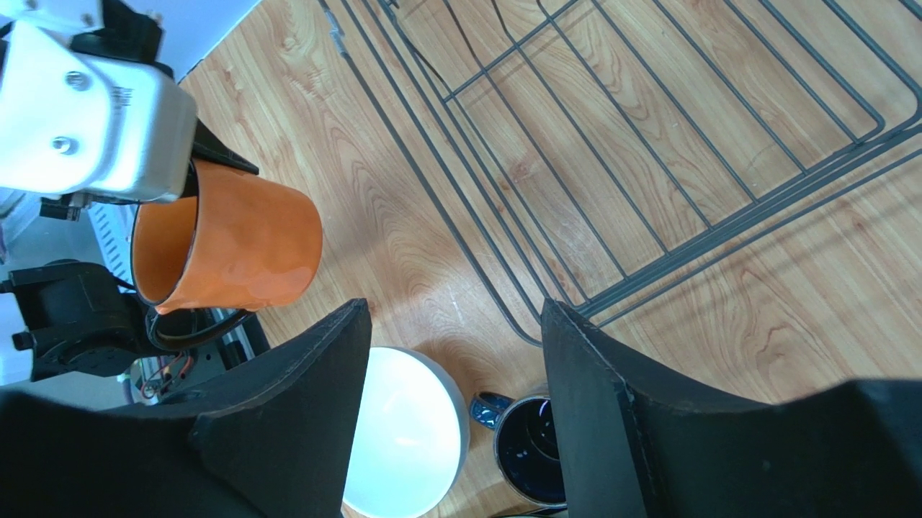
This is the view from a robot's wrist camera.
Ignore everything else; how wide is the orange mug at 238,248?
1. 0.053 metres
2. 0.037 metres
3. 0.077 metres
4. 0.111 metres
4
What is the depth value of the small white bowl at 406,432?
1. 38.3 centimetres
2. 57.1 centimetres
1
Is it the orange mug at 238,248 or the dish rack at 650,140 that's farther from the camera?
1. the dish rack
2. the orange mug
1
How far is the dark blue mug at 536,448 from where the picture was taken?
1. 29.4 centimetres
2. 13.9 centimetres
1
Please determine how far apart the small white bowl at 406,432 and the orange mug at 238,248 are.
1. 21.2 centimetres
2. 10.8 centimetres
1
